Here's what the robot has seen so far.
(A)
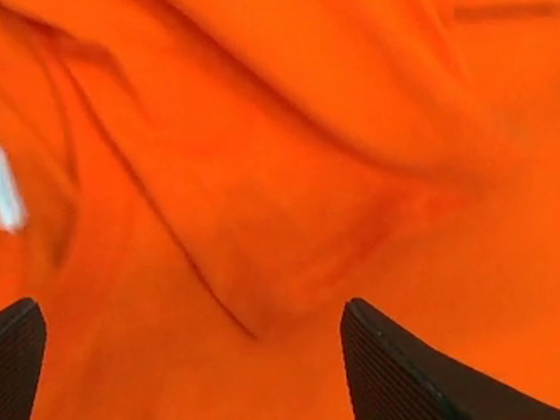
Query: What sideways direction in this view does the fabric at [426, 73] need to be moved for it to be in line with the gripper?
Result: left
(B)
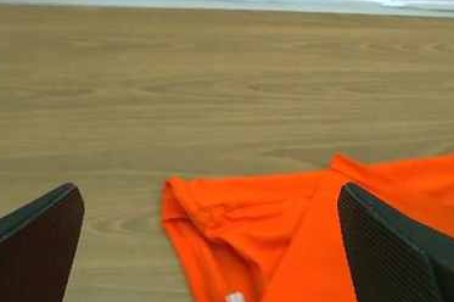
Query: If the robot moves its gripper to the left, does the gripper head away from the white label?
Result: yes
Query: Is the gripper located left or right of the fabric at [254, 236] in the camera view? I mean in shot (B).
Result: left
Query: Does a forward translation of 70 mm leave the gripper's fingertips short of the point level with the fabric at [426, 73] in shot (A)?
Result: yes
